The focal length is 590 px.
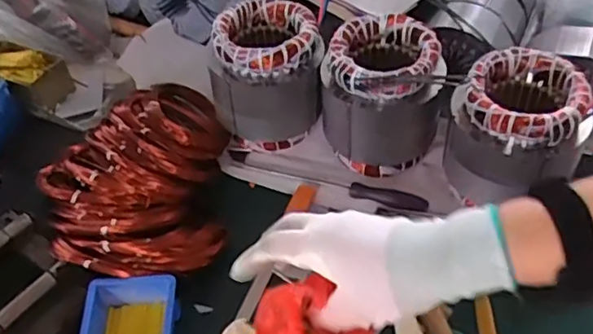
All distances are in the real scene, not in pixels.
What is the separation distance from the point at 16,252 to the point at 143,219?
162 mm

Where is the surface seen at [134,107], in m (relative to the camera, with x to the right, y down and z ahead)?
(-0.233, -0.086, 0.851)

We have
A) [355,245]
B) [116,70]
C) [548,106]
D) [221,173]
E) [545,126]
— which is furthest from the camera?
[116,70]

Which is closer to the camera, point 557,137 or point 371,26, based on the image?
point 557,137

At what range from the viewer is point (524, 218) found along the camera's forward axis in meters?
0.363

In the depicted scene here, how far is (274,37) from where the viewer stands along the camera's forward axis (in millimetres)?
840

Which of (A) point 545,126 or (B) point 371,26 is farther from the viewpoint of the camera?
(B) point 371,26

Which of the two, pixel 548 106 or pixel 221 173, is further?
pixel 221 173

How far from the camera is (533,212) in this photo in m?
0.363

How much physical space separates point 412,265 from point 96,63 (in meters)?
0.820

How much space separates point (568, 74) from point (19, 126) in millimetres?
772

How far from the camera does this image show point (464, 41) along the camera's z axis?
2.637 ft

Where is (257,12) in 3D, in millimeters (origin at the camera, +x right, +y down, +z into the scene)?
(-55, -219, 838)

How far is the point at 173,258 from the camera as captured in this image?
701 millimetres

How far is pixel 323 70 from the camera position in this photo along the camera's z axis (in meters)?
0.764

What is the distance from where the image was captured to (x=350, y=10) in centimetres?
82.0

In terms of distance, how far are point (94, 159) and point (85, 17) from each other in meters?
0.367

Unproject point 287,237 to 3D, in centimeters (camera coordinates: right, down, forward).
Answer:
(-0.6, 4.9, 40.8)

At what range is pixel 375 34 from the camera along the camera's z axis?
0.801m

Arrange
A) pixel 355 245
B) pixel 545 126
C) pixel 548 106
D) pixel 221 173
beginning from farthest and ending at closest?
pixel 221 173
pixel 548 106
pixel 545 126
pixel 355 245

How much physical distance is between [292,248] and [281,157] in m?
0.468

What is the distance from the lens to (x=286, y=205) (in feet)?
2.708

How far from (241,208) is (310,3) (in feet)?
1.034
